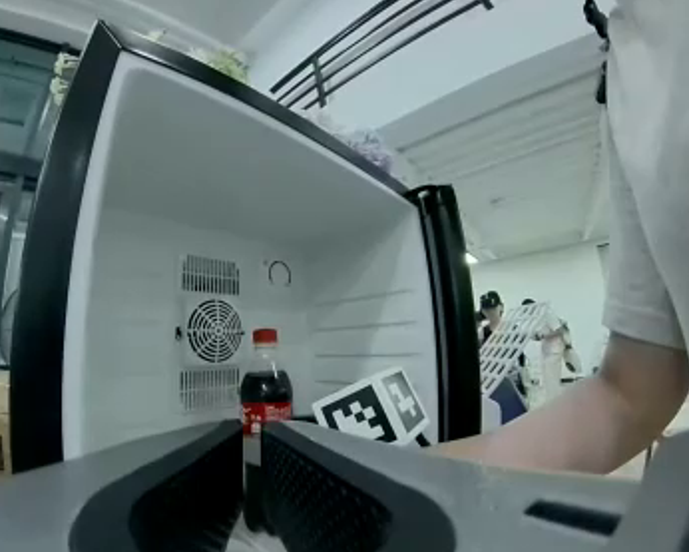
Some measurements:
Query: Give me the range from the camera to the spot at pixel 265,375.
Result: 32.5 centimetres
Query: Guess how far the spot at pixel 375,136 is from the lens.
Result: 39.9 centimetres
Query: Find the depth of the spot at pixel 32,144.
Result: 172.4 centimetres
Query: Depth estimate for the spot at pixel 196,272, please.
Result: 35.7 centimetres
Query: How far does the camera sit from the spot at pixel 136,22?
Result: 218.7 centimetres
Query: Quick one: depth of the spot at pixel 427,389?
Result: 37.2 centimetres
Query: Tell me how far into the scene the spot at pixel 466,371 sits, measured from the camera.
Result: 37.2 centimetres
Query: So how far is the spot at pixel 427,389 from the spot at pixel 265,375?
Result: 20.0 centimetres
